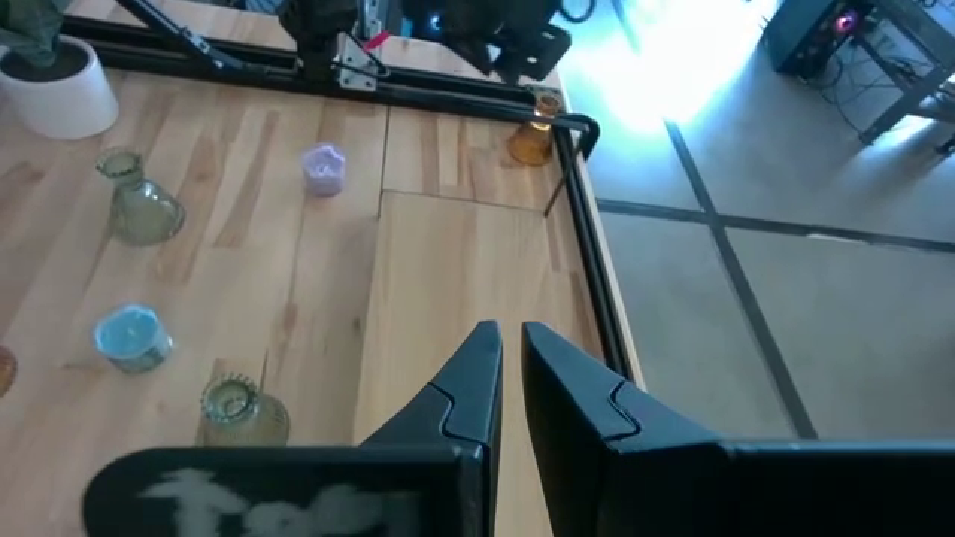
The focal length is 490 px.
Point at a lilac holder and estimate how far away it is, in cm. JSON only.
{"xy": [323, 158], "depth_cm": 58.6}
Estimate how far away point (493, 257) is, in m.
0.54
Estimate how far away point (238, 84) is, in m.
0.68
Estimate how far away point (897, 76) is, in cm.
279.3
